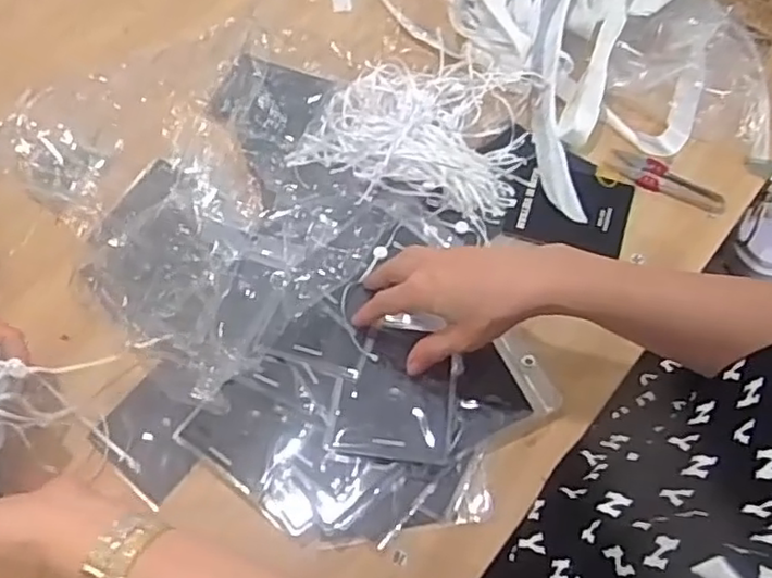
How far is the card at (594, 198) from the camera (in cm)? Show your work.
Edge pixels: (518, 189), (629, 215)
Physical size ≈ 9.8 cm
Apparent size = √((629 − 518)² + (215 − 189)²) = 114 px
Focal length ≈ 720 px
Distance = focal length × physical size / apparent size = 720 × 9.8 / 114 = 61.9 cm
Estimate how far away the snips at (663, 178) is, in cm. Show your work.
Edge pixels: (609, 157), (725, 206)
Physical size ≈ 11.1 cm
Apparent size = √((725 − 609)² + (206 − 157)²) = 126 px
Distance = focal length × physical size / apparent size = 720 × 11.1 / 126 = 63.4 cm
